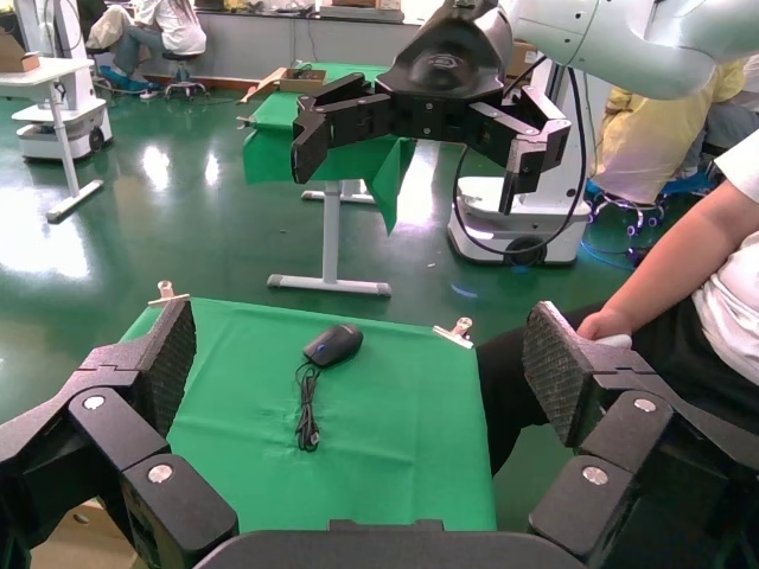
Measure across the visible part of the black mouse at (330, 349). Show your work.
Real size ≈ 9.3 cm
Endpoints: (314, 363), (356, 328)
Size in the image = √((356 − 314)² + (363 − 328)²) = 55 px
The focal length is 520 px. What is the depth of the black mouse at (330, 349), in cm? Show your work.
Depth = focal length × real size ÷ size in the image = 520 × 9.3 ÷ 55 = 87.9 cm
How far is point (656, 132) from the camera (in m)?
2.288
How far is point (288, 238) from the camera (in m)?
2.663
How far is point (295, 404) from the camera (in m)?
0.755
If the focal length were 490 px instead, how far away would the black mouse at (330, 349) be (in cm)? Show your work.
Depth = focal length × real size ÷ size in the image = 490 × 9.3 ÷ 55 = 82.9 cm
